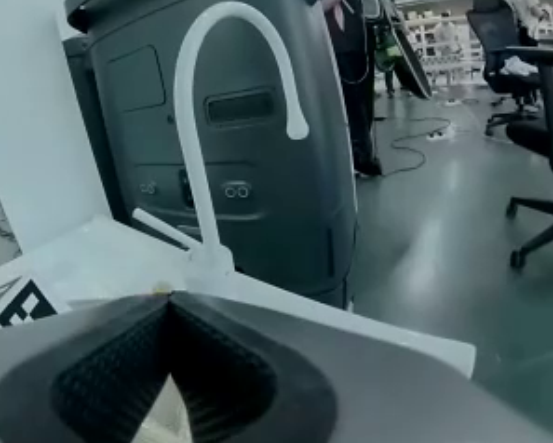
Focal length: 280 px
How far does pixel x=21, y=36 lie from the point of view of this shot? Answer in inches. Roughly is fine. Answer: Roughly 13 inches
What's the range from the camera to pixel x=289, y=99? Answer in inches. Roughly is fine. Answer: Roughly 13 inches
If I'm looking through this camera, how far away is pixel x=146, y=300? Answer in inches. Roughly is fine. Answer: Roughly 4 inches
What's the 3D distance pixel x=237, y=93 to pixel x=289, y=99? Answer in inches. Roughly is fine. Answer: Roughly 6 inches
Between pixel x=190, y=285 and pixel x=237, y=93, how much farther out is the latter? Answer in inches. Roughly is fine. Answer: Roughly 7 inches
